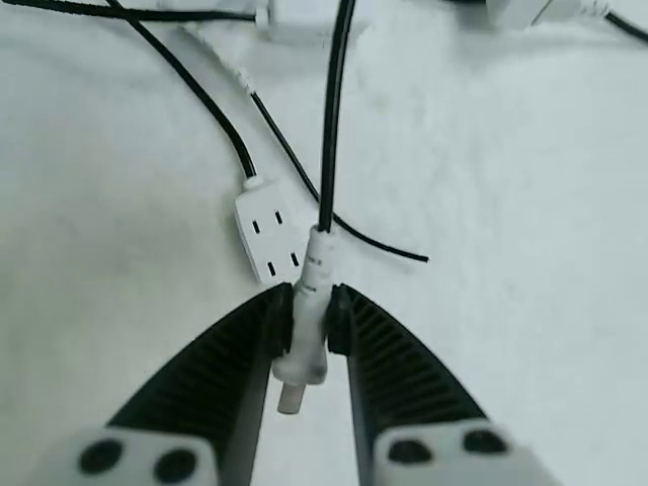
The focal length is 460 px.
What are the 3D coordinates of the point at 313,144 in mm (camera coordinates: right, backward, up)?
(-3, -248, 50)

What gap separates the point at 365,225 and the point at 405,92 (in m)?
0.076

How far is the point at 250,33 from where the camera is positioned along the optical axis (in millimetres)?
254

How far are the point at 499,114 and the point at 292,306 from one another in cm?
17.9

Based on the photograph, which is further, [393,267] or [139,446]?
[393,267]

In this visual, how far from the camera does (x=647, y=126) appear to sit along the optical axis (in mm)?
249

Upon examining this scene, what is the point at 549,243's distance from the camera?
24.2cm

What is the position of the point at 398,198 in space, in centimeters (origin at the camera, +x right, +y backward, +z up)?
(4.2, -24.5, 2.0)

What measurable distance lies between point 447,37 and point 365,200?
0.332ft

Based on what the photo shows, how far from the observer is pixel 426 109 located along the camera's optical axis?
250mm

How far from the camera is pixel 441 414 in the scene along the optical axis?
8.5 centimetres

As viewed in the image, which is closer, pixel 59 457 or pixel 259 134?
pixel 59 457

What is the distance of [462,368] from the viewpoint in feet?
0.774

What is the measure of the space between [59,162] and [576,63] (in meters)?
0.285

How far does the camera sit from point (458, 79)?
0.251 m

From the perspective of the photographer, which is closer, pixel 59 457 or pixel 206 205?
pixel 59 457

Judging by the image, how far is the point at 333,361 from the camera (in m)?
0.237

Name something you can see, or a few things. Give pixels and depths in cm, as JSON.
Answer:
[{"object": "white rectangular outlet block", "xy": [264, 234], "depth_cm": 22.2}, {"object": "slim white plastic two-prong plug", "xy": [301, 354], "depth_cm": 13.4}]
